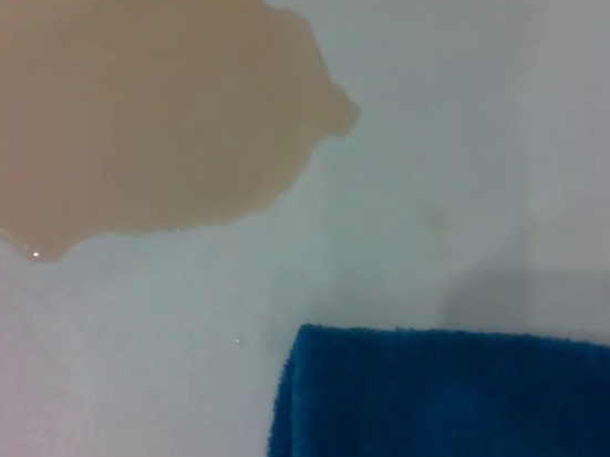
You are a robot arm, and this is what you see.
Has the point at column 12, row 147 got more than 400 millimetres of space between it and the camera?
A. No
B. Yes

A

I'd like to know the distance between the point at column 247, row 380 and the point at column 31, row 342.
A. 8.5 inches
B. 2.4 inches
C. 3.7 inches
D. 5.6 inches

B

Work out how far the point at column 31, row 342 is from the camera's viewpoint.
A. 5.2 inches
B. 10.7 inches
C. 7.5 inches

C

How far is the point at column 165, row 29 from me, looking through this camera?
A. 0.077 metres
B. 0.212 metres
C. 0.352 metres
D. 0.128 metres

B

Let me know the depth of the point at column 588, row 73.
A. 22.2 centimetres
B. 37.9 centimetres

A

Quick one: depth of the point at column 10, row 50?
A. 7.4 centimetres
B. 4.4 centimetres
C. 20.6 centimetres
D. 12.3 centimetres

C

